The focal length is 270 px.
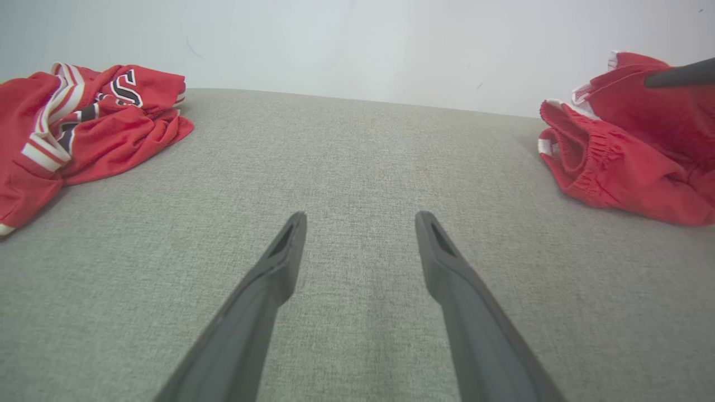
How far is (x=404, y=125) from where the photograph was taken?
345 millimetres

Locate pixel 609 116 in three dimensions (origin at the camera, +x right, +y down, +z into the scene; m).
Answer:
(0.232, -0.091, 0.241)

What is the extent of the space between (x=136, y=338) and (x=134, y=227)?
0.087m

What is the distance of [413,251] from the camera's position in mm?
193

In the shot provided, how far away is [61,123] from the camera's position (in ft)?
0.757

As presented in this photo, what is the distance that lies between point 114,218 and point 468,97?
0.643 metres

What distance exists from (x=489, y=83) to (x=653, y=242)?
474 millimetres

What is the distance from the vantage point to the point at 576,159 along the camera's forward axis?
25.1 centimetres

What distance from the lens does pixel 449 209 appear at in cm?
22.6

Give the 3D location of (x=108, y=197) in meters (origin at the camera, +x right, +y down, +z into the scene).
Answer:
(-0.205, -0.014, 0.215)

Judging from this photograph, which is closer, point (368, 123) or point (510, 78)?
point (368, 123)

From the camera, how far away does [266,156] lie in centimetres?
26.6

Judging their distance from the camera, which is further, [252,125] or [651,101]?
[252,125]

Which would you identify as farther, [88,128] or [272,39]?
[272,39]

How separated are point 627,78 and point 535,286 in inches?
7.88

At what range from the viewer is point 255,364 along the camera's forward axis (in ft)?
0.222

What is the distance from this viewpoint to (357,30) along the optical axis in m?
0.529

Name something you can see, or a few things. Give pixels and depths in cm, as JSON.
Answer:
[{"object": "grey cushion", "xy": [358, 151], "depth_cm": 28.2}]
